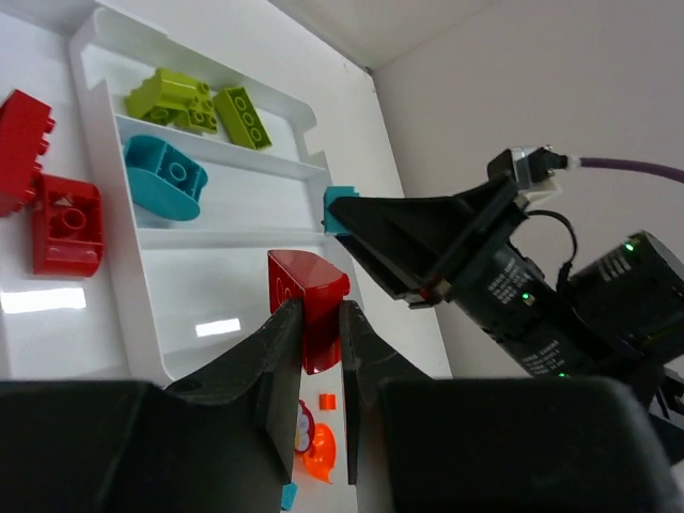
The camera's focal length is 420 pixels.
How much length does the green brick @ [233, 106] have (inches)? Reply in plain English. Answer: About 2.4 inches, I think.
